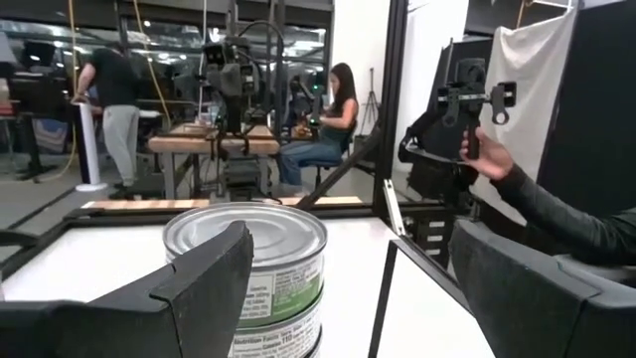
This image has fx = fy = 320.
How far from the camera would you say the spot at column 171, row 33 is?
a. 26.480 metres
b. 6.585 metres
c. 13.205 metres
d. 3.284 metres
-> d
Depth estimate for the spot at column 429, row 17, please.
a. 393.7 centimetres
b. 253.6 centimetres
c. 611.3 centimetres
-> b
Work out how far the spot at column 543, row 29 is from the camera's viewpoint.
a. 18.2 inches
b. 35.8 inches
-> b
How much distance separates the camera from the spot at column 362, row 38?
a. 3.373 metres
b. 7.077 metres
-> a
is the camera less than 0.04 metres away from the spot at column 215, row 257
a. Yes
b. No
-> b
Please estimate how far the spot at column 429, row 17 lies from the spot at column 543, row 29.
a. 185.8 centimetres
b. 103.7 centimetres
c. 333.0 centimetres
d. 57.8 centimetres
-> a
